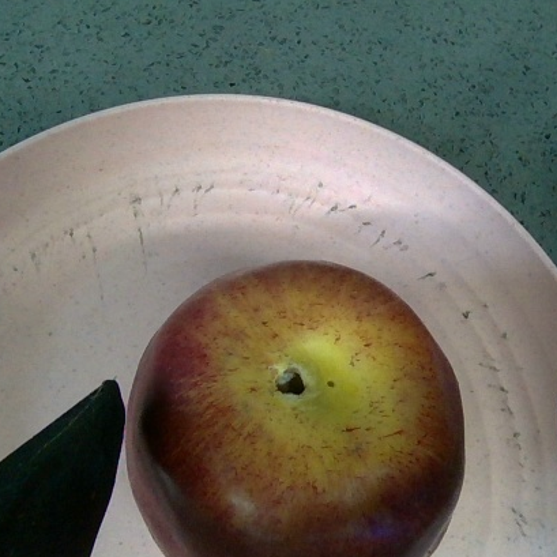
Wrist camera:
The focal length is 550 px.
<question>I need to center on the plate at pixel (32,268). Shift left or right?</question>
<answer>left</answer>
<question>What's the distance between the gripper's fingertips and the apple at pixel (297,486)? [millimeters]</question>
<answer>17 mm</answer>
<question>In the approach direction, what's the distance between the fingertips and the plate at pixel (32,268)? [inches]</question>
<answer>3.0 in</answer>
